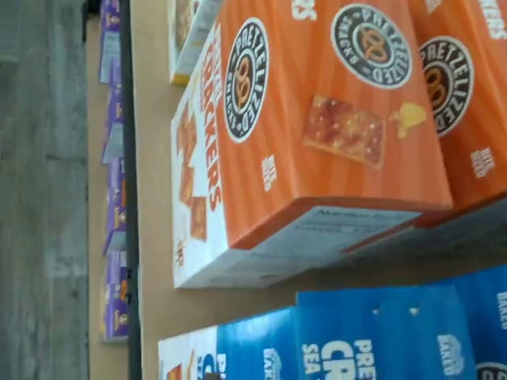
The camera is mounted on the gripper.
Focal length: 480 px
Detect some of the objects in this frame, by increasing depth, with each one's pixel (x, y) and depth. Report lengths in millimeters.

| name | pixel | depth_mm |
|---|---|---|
| blue cracker box | [393, 337] | 157 |
| orange cracker box | [303, 133] | 178 |
| blue cracker box | [482, 294] | 227 |
| orange cracker box | [463, 43] | 251 |
| white and yellow box | [190, 21] | 343 |
| purple box | [115, 324] | 759 |
| purple box | [116, 222] | 809 |
| purple box | [110, 17] | 928 |
| purple box | [113, 139] | 932 |

